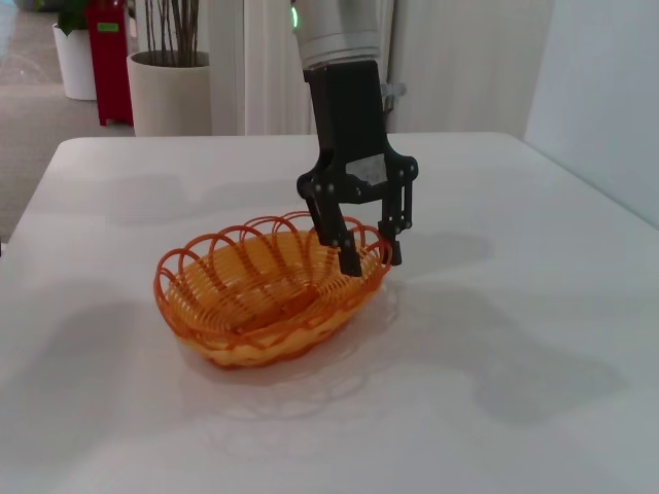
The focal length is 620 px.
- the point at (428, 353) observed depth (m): 0.410
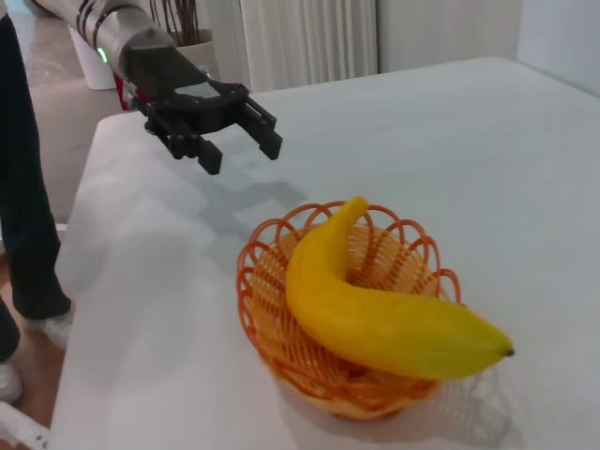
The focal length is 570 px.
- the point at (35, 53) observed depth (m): 4.726
